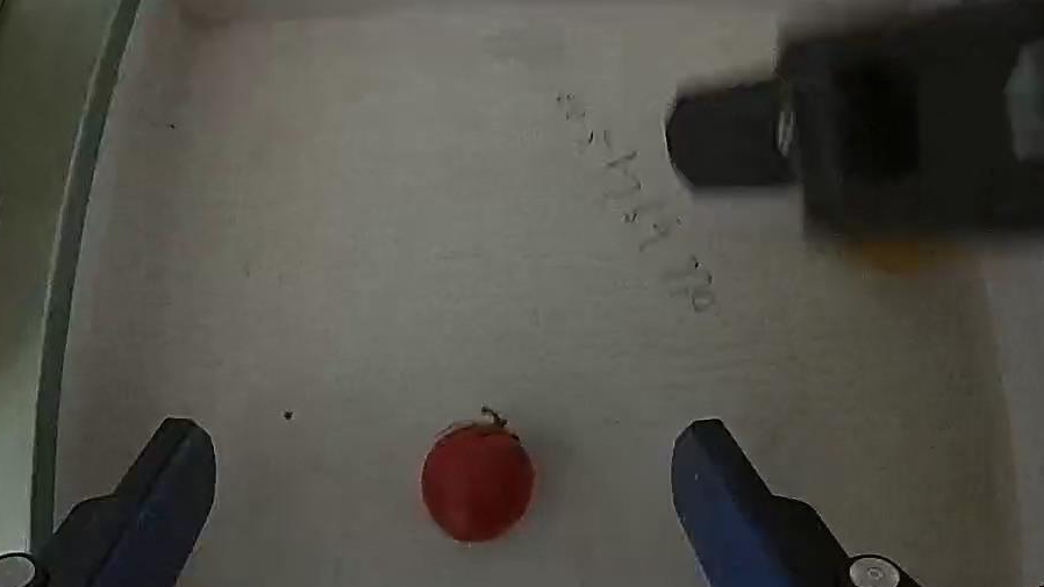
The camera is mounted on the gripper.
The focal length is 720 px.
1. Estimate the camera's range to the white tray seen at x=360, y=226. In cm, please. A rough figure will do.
around 15 centimeters
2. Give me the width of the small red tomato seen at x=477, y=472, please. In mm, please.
around 19 millimeters
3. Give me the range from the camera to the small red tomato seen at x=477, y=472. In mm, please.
around 116 millimeters
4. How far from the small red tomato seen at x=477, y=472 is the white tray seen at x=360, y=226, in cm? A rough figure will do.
around 6 centimeters
